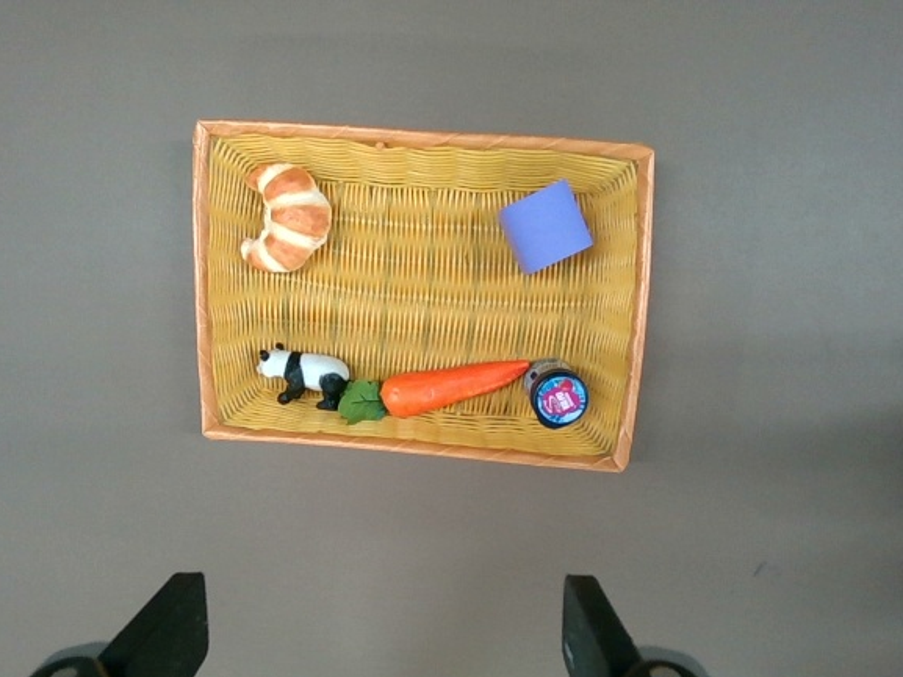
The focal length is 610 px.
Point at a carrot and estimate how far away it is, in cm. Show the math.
Location: (409, 394)
Opposite edges: (382, 400), (524, 371)
Size in pixels = √((524 − 382)² + (400 − 371)²) = 145 px
True size ≈ 13.9 cm
Depth = focal length × true size ÷ size in pixels = 610 × 13.9 ÷ 145 = 58.5 cm
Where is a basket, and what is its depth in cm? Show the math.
Location: (415, 285)
Opposite edges: (196, 283), (646, 307)
Size in pixels = √((646 − 196)² + (307 − 283)²) = 451 px
True size ≈ 40.0 cm
Depth = focal length × true size ÷ size in pixels = 610 × 40.0 ÷ 451 = 54.1 cm
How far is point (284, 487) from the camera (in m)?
0.64
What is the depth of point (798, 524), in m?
0.61
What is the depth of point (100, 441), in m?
0.64
